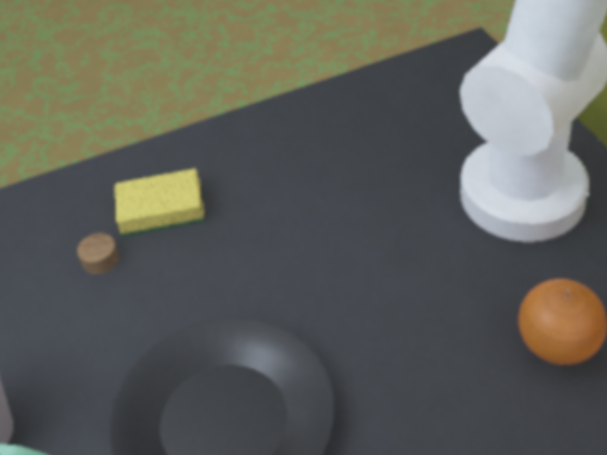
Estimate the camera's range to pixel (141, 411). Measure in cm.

81.1 centimetres

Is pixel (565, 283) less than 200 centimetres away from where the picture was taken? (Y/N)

Y

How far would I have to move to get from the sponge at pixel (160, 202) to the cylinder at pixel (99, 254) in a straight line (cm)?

8.6 centimetres

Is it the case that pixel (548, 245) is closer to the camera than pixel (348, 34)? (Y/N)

Y

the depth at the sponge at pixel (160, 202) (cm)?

96.3 centimetres

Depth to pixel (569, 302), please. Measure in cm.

77.7 centimetres

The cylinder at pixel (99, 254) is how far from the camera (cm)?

93.0 centimetres

